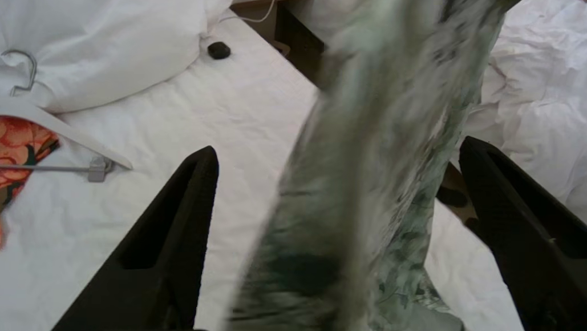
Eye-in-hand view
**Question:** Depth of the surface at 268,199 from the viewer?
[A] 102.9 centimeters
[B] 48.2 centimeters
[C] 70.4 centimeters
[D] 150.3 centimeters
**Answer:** C

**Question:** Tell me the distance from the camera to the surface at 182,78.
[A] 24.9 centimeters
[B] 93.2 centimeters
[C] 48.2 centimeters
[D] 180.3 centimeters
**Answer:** B

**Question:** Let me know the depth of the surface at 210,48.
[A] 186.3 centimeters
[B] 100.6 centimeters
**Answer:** B

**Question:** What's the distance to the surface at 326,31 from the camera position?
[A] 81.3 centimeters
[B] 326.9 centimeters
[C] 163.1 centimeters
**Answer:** C

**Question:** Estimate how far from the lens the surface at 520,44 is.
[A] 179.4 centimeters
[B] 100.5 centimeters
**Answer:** B

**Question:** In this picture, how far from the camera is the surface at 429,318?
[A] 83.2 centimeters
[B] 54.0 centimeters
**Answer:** B

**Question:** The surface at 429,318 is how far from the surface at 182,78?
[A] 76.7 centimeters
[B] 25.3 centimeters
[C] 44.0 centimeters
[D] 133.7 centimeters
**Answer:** A

